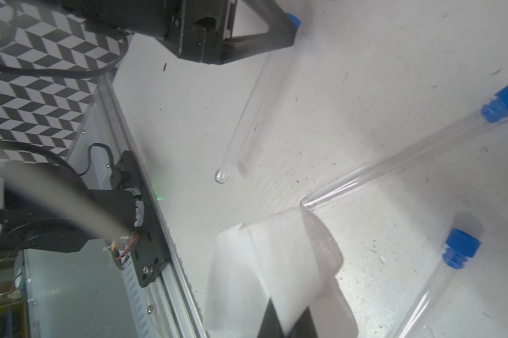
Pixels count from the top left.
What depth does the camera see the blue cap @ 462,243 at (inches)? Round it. 6 inches
